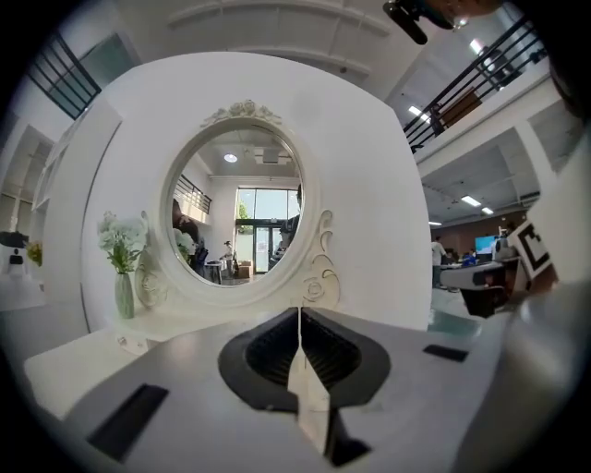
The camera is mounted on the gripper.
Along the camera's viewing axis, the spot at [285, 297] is 0.361 meters out.
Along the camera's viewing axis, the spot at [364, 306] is 0.441 meters out.
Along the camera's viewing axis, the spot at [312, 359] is 0.085 meters out.
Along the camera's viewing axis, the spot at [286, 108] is 0.508 meters out.
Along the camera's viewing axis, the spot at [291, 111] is 0.509 meters out.
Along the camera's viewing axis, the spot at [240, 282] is 0.376 meters out.
